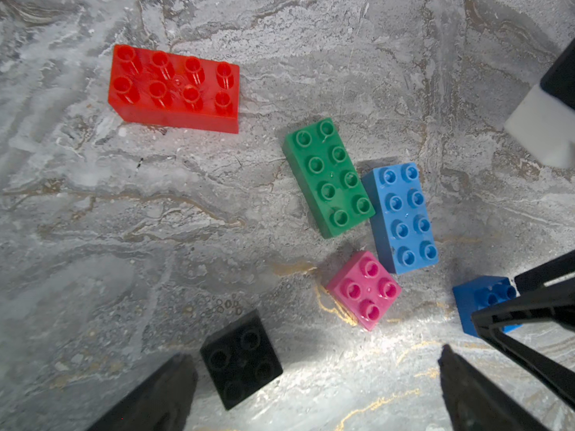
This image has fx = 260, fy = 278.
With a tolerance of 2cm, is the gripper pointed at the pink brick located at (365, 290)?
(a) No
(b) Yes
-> (a) No
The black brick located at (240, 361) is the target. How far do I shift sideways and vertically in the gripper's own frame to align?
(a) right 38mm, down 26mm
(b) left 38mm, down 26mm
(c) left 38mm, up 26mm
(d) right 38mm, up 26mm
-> (b) left 38mm, down 26mm
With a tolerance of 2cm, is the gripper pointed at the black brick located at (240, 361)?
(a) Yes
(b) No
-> (b) No
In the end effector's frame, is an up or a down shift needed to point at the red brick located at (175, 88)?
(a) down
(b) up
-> (b) up
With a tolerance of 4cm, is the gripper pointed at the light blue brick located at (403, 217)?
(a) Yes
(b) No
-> (b) No
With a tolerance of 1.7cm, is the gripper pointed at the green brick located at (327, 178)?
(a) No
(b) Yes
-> (a) No
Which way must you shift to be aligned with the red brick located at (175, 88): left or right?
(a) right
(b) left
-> (b) left
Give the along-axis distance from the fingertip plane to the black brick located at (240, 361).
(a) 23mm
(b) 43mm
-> (a) 23mm
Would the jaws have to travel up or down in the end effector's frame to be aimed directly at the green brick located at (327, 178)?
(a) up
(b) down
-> (a) up
